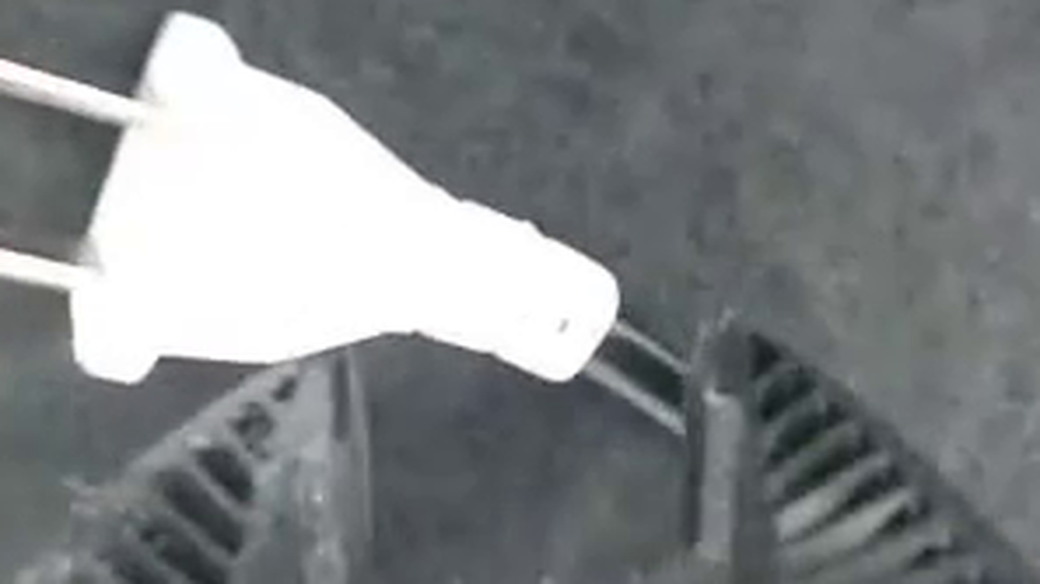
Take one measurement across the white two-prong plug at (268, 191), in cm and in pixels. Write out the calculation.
Physical size ≈ 2.4 cm
Edge pixels: (170, 357), (324, 99)
Size in pixels = √((324 − 170)² + (357 − 99)²) = 300 px
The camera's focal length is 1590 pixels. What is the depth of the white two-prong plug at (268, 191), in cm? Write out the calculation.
Distance = focal length × physical size ÷ size in pixels = 1590 × 2.4 ÷ 300 = 12.7 cm
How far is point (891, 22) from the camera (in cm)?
12.1
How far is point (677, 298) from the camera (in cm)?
12.8
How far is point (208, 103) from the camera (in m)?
0.11
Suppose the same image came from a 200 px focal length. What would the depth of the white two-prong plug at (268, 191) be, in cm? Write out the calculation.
Distance = focal length × physical size ÷ size in pixels = 200 × 2.4 ÷ 300 = 1.6 cm
